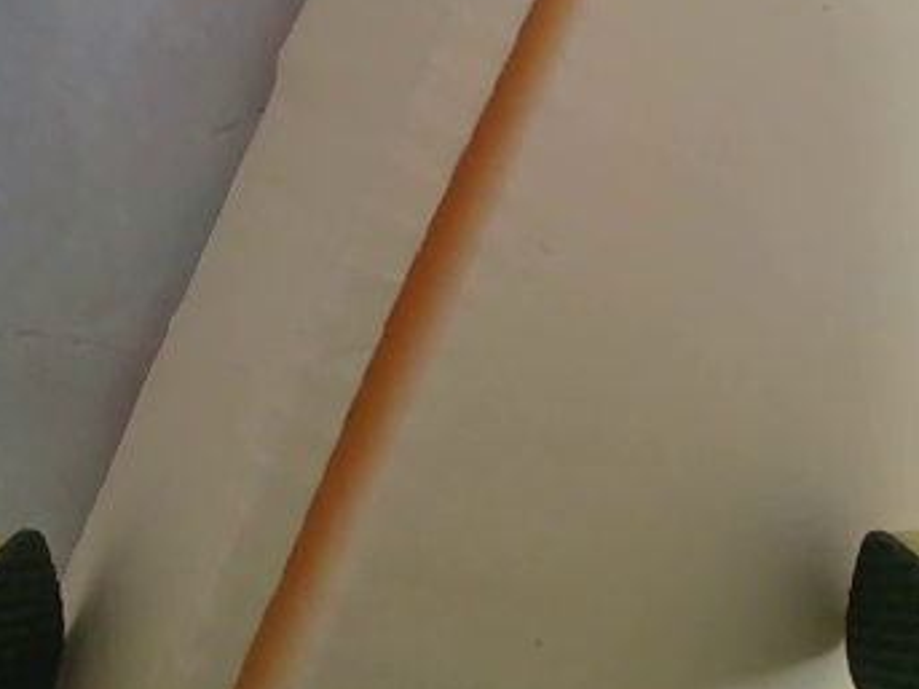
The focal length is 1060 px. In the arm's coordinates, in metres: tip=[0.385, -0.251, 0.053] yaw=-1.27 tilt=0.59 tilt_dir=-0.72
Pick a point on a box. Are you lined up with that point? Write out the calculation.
Box: at (676, 296)
Spot straight below the gripper: (451, 589)
Offset right in the picture ~ 0.013 m
Offset up in the picture ~ 0.027 m
Picture right, in the arm's axes = (cos(yaw), sin(yaw)) = (cos(-1.27), sin(-1.27)) = (0.296, -0.955)
Picture up, in the arm's axes = (-sin(yaw), cos(yaw)) = (0.955, 0.296)
Move = offset right * picture right + offset up * picture up = 0.013 * (0.296, -0.955) + 0.027 * (0.955, 0.296) = (0.030, -0.004) m
Target = tip + move = (0.385, -0.251) + (0.030, -0.004) = (0.415, -0.255) m
Length of the move = sqrt(0.030**2 + (-0.004)**2) = 0.030 m
Lined up (within 0.02 m)? 0.030 >= 0.02, so no
